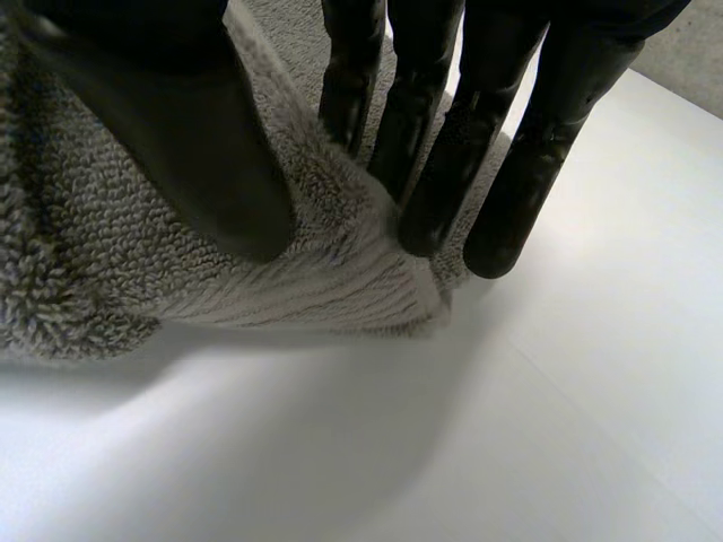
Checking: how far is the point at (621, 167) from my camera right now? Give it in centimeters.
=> The camera is 35.2 cm from the point at (621, 167).
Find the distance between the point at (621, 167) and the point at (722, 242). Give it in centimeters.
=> 8.8 cm or so.
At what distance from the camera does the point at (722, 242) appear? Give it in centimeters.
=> Roughly 30.9 cm from the viewpoint.
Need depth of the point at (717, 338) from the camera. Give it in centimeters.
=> It's roughly 22.4 cm from the lens.
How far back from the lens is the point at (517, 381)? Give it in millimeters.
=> I'd say 177 mm.
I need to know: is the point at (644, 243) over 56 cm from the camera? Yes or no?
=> no
